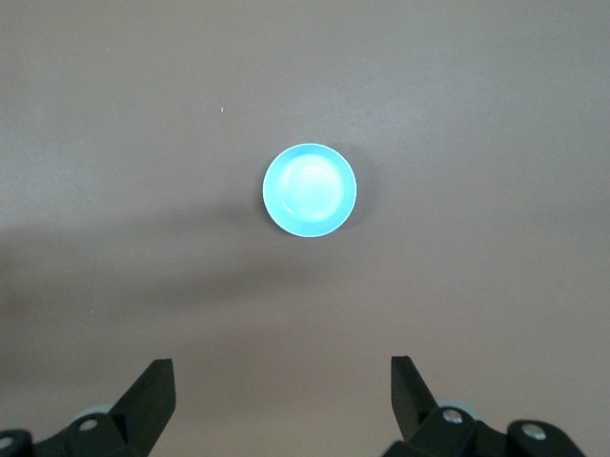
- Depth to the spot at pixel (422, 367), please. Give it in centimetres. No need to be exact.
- 56 cm
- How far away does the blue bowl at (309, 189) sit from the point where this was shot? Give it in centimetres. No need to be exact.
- 51 cm
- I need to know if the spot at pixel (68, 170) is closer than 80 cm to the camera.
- Yes
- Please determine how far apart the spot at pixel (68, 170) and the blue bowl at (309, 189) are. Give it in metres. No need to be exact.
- 0.34 m
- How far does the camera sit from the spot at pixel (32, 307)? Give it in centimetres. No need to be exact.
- 56 cm
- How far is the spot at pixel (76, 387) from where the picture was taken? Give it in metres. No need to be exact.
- 0.58 m
